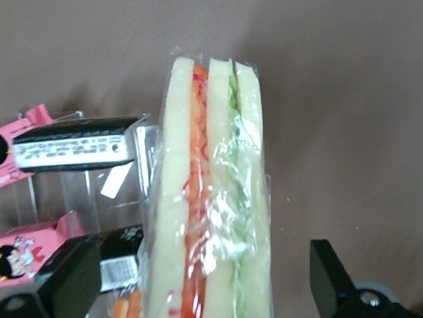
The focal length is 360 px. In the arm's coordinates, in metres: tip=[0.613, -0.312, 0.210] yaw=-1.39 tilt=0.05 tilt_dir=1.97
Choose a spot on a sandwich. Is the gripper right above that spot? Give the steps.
Sandwich: pixel (208, 222)
Going straight down, the gripper lands at: (208, 244)
Error right in the image: about 0.001 m
Error up in the image: about 0.011 m
Image right, in the arm's axes = (cos(yaw), sin(yaw)) = (cos(-1.39), sin(-1.39)) = (0.180, -0.984)
Image up, in the arm's axes = (-sin(yaw), cos(yaw)) = (0.984, 0.180)
Move = error right * image right + error up * image up = 0.001 * (0.180, -0.984) + 0.011 * (0.984, 0.180) = (0.011, 0.001) m
Target = tip + move = (0.613, -0.312) + (0.011, 0.001) = (0.624, -0.311) m
Length of the move = sqrt(0.011^2 + 0.001^2) = 0.011 m
Lined up (within 0.02 m)? 0.011 < 0.02, so yes
